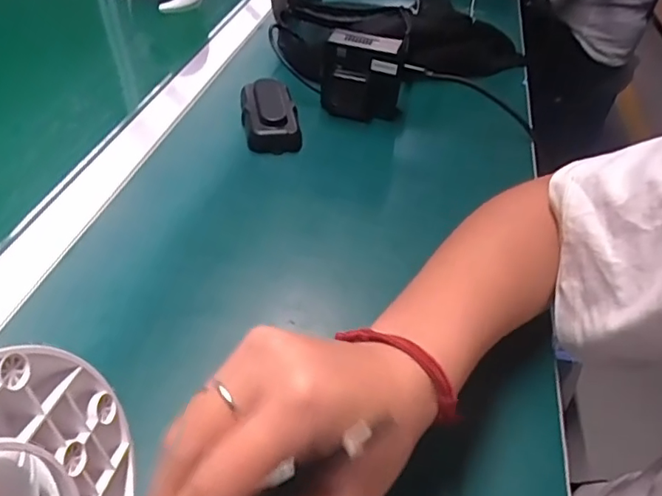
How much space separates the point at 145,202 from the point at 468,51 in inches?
16.22

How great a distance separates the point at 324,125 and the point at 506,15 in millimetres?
526

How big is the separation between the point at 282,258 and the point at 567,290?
19.6 centimetres

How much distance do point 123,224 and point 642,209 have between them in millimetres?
345

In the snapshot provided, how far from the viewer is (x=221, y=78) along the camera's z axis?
66.9 centimetres

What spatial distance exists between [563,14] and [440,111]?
0.87 metres

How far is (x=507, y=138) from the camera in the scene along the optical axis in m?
0.54

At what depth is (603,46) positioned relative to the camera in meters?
1.21

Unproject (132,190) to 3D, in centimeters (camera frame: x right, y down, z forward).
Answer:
(-16.9, -4.9, 46.1)

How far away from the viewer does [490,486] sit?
1.011 ft

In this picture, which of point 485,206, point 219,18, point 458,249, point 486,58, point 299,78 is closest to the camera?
point 458,249

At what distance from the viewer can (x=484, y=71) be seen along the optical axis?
67.5 cm

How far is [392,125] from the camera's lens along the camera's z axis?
0.55 metres

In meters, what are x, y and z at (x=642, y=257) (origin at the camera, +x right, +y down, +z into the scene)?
(0.152, 0.005, 0.265)

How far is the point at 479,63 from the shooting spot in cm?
65.8

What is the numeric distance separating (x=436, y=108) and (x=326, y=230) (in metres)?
0.19

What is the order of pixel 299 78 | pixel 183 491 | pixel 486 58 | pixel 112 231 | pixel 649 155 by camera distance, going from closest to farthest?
pixel 183 491, pixel 649 155, pixel 112 231, pixel 299 78, pixel 486 58

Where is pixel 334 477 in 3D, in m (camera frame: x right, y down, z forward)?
(0.001, 0.082, 0.195)

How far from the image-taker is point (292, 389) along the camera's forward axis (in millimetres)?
182

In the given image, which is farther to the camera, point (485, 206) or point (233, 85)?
point (233, 85)

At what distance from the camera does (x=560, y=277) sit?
31.9cm

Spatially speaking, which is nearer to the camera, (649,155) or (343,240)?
(649,155)

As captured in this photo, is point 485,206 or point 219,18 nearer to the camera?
point 485,206
